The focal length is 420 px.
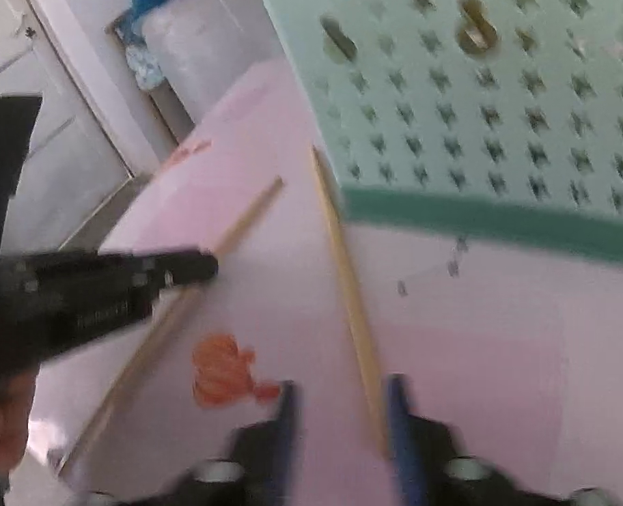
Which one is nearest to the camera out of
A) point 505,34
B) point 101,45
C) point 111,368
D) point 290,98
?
point 505,34

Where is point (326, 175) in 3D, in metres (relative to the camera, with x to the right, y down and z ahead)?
(0.010, -0.052, 0.281)

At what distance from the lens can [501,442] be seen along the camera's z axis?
12.3cm

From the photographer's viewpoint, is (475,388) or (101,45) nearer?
(475,388)

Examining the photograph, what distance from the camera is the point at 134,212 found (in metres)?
0.366

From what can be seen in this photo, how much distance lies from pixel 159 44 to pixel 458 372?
117.2 cm

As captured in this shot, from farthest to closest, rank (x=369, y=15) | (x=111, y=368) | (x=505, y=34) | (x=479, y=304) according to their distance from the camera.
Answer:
(x=111, y=368) > (x=479, y=304) > (x=369, y=15) > (x=505, y=34)

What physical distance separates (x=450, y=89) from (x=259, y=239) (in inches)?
5.91

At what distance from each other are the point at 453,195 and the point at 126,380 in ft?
0.643

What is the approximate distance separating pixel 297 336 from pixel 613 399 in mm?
138

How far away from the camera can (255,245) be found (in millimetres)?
254

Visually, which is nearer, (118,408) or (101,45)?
(118,408)

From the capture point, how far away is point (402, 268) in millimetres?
199

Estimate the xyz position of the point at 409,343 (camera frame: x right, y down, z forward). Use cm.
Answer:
(4.0, 3.7, 16.7)

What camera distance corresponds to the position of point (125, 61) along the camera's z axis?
1.397m

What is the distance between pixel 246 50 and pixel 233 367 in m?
1.004

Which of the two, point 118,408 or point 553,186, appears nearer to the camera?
point 553,186

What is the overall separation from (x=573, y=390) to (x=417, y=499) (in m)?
0.093

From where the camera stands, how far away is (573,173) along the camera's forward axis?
0.141 metres

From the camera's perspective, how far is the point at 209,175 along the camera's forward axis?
0.355 meters

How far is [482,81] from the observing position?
0.136 m

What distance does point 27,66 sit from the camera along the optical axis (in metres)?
1.322

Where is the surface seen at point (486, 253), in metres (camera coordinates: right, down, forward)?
(0.082, -0.001, 0.187)
